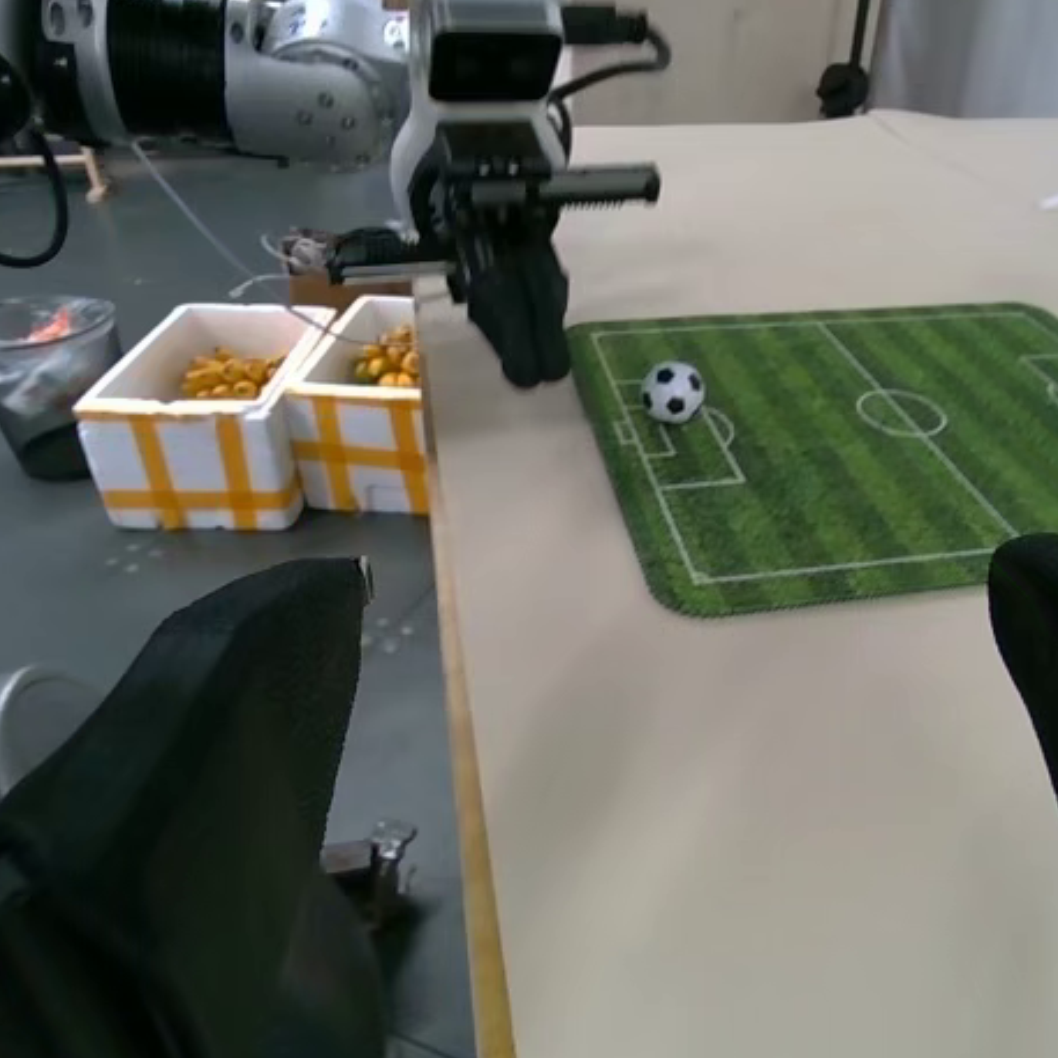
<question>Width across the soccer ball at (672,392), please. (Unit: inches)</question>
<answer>Approximately 0.9 inches.</answer>
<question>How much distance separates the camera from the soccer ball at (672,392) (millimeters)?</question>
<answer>Approximately 318 millimeters.</answer>
